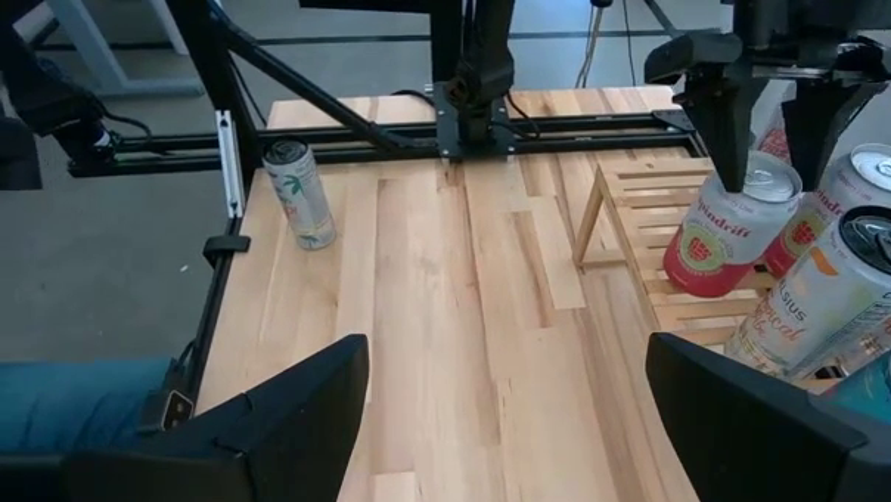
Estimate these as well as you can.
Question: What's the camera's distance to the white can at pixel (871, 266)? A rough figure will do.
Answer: 255 millimeters

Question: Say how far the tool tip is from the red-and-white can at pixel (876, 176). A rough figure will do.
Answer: 390 millimeters

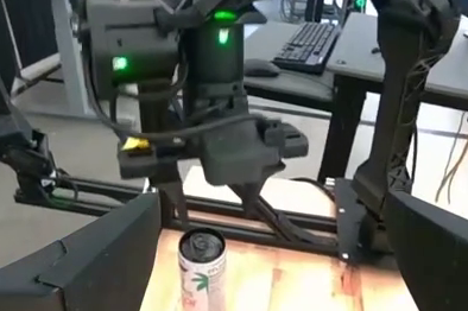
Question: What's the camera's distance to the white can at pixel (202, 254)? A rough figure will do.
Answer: 437 millimeters

